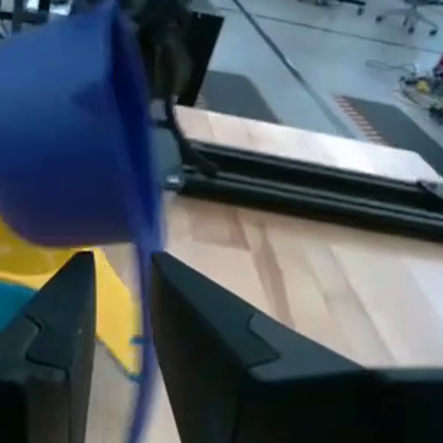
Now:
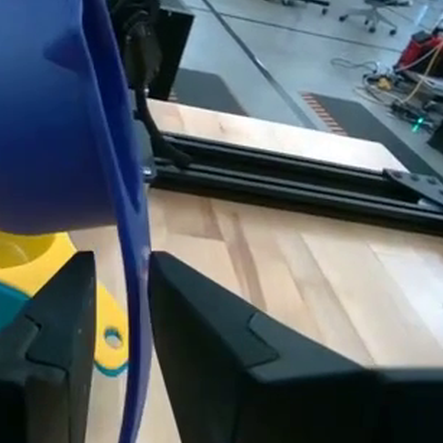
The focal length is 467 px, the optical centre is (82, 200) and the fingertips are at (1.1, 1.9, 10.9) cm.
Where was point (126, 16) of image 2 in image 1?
[157, 28]
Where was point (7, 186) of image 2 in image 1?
[42, 207]
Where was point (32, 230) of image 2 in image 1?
[59, 242]
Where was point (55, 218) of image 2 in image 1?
[80, 232]
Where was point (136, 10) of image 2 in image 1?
[167, 23]
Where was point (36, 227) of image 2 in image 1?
[63, 239]
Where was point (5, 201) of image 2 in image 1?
[39, 220]
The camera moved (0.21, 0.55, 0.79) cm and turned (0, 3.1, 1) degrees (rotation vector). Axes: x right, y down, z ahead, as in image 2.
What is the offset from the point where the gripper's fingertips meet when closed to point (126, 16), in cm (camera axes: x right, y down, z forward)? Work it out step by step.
Same point in image 1: (157, 28)
Lens distortion: small
With the camera's turn undone = (157, 28) rotated by (0, -3.1, -1) degrees = (128, 28)
Parallax in y = 28 - 16 = 12 px
Pixels from centre = 28 - 200 = -172 px
Depth = (focal length · move down - pixels from centre · move ahead) / parallax = (467 · 0.55 - (-172) · 0.79) / 12 = (256.85 - (-135.88)) / 12 = 392.73 / 12 = 32.7 cm
Right of the camera = (x - centre x) · depth / focal length = (126 - 82) · 32.7 / 467 = 3.1 cm
Down from the camera = (y - centre y) · depth / focal length = (16 - 200) · 32.7 / 467 = -12.9 cm
Offset = (right, down, depth) - fingertips = (3.1, -12.9, 32.7) - (1.1, 1.9, 10.9) = (2.0, -14.8, 21.8) cm
Would closing now pinch that exact spot? no
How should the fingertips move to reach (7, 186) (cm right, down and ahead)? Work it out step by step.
Same point in image 1: (42, 207)
Lens distortion: small
With the camera's turn undone = (42, 207) rotated by (0, -3.1, -1) degrees = (17, 208)
Parallax in y = 208 - 186 = 22 px
Pixels from centre = 208 - 200 = 8 px
Depth = (focal length · move down - pixels from centre · move ahead) / parallax = (467 · 0.55 - 8 · 0.79) / 22 = (256.85 - 6.32) / 22 = 250.53 / 22 = 11.4 cm
Right of the camera = (x - centre x) · depth / focal length = (7 - 82) · 11.4 / 467 = -1.8 cm
Down from the camera = (y - centre y) · depth / focal length = (186 - 200) · 11.4 / 467 = -0.3 cm
Offset = (right, down, depth) - fingertips = (-1.8, -0.3, 11.4) - (1.1, 1.9, 10.9) = (-2.9, -2.2, 0.5) cm
Would closing now pinch that exact spot? no
